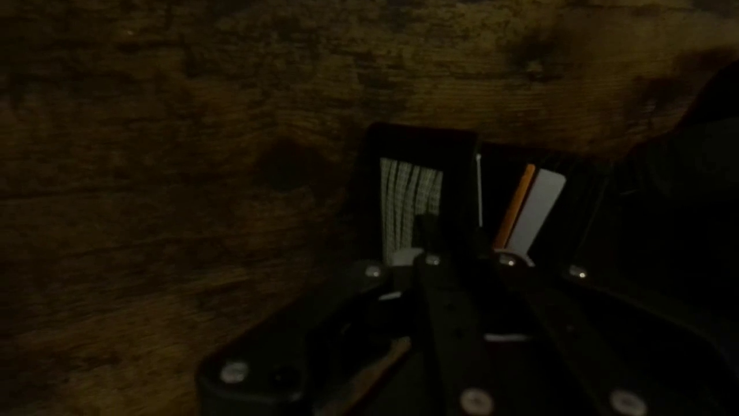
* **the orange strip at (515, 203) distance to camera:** 20.8 centimetres
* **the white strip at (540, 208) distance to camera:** 19.7 centimetres
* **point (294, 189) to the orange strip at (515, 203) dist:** 11.0 centimetres
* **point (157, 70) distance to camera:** 18.1 centimetres
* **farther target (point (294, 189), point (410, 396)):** Point (294, 189)
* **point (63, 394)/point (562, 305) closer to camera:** Point (562, 305)
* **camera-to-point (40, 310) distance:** 18.2 centimetres
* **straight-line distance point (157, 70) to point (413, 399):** 17.1 centimetres
